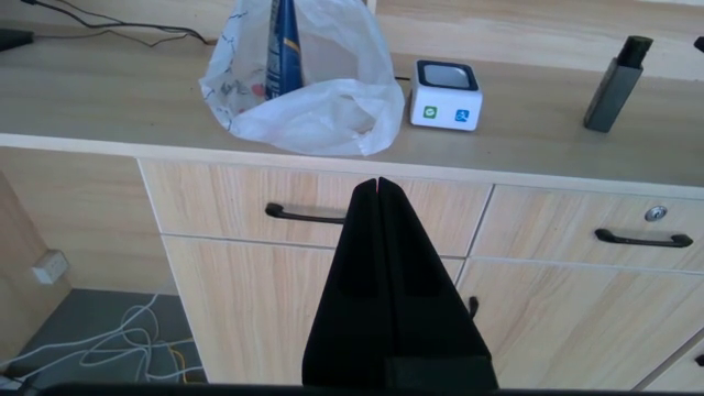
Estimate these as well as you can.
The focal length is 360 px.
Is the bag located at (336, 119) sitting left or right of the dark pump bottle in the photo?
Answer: left
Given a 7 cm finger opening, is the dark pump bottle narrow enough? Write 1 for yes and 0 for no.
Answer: 1
